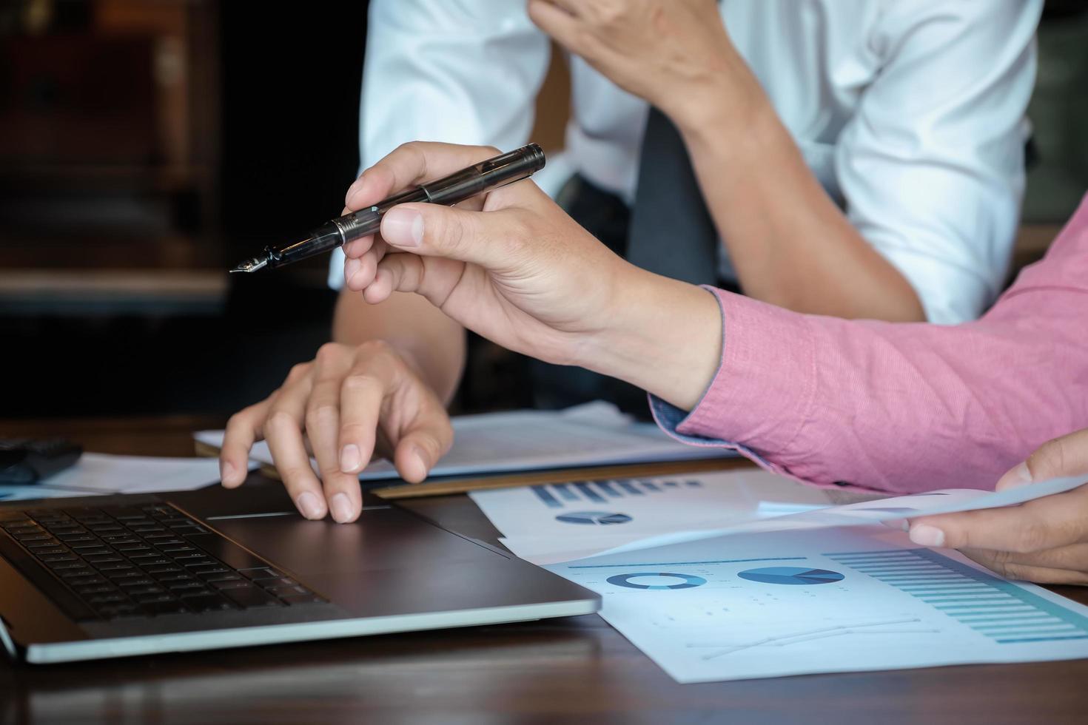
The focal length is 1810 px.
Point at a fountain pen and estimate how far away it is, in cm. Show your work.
Location: (425, 191)
Edges: (231, 270), (542, 152)
Apparent span = √((542 - 231)² + (270 - 152)²) = 333 px
Actual span ≈ 13.0 cm
Distance = focal length × actual span / apparent span = 1810 × 13.0 / 333 = 70.7 cm
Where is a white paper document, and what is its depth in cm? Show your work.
Location: (534, 442)
Edges: (203, 442), (726, 450)
Apparent span = √((726 - 203)² + (450 - 442)²) = 523 px
Actual span ≈ 26.8 cm
Distance = focal length × actual span / apparent span = 1810 × 26.8 / 523 = 92.7 cm
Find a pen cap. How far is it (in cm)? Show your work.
Location: (485, 175)
Edges: (426, 196), (543, 154)
Apparent span = √((543 - 426)² + (196 - 154)²) = 124 px
Actual span ≈ 4.8 cm
Distance = focal length × actual span / apparent span = 1810 × 4.8 / 124 = 70.1 cm
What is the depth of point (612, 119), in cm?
115.1
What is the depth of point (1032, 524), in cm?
65.9
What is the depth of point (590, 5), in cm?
92.2
